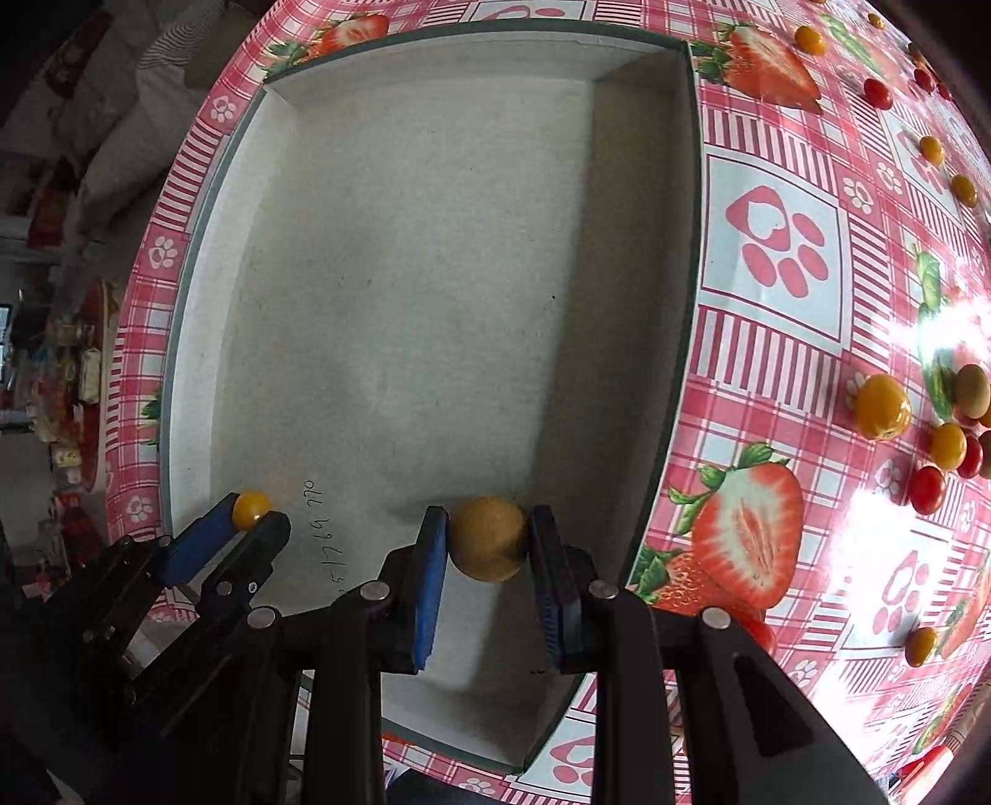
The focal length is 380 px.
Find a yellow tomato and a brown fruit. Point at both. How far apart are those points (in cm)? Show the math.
Yellow tomato: pixel (253, 507), depth ≈ 14.5 cm
Brown fruit: pixel (487, 535), depth ≈ 10.9 cm
Gap across the image ≈ 10.5 cm
Depth gap = 14.5 − 10.9 = 3.6 cm
Total distance = √(gap across the image² + depth gap²) = √(10.5² + 3.6²) = 11.1 cm
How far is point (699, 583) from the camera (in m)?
0.12
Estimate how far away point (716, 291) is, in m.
0.11
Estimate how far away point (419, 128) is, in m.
0.13
